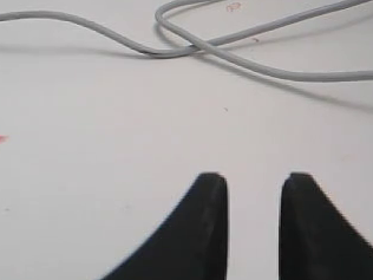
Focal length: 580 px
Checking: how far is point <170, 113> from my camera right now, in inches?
17.5 inches
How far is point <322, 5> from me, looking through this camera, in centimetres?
54.1 centimetres
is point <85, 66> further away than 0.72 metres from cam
no
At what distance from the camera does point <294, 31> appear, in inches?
20.1 inches
